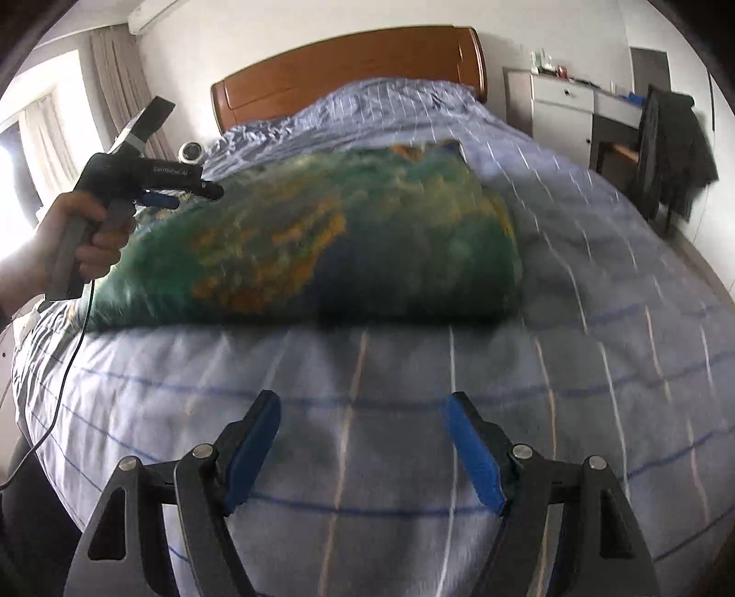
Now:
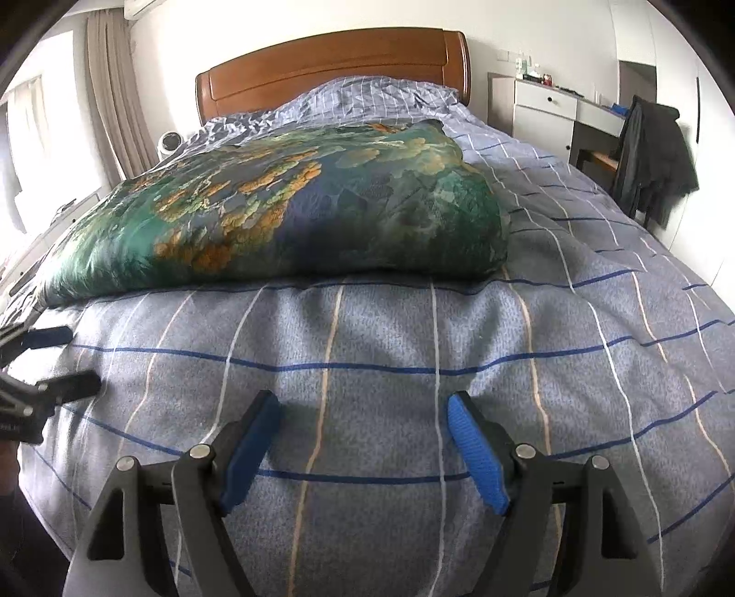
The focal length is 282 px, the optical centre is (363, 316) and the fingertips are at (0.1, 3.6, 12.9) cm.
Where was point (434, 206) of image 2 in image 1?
[453, 260]
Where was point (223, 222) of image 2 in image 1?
[256, 271]
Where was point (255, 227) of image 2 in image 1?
[287, 279]
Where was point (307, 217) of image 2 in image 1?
[335, 271]
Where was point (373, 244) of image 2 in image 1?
[396, 295]
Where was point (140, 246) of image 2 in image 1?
[176, 284]
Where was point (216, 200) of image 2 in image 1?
[248, 249]
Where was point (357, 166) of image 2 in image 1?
[381, 222]
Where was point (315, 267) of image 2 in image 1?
[342, 314]
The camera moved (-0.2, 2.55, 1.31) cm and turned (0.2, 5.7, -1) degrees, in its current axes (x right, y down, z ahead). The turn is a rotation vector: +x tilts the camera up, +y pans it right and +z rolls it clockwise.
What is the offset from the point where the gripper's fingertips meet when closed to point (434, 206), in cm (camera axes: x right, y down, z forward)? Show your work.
Same point in image 1: (453, 260)
Lens distortion: too large to triangulate
Estimated depth ≈ 12.8 cm
Right of the camera ≈ 3.5 cm
Down from the camera ≈ -5.4 cm
Offset = (right, down, depth) − fingertips = (3.5, -5.4, 12.8) − (0.1, 3.6, 12.9) = (3.4, -9.0, -0.1) cm
If I closed now, would that point be between the fingertips? no
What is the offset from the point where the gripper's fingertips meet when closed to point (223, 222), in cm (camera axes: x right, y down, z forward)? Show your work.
Same point in image 1: (256, 271)
Lens distortion: too large to triangulate
Estimated depth ≈ 14.2 cm
Right of the camera ≈ -8.0 cm
Down from the camera ≈ -5.4 cm
Offset = (right, down, depth) − fingertips = (-8.0, -5.4, 14.2) − (0.1, 3.6, 12.9) = (-8.1, -9.0, 1.3) cm
If I closed now, would that point be between the fingertips? no
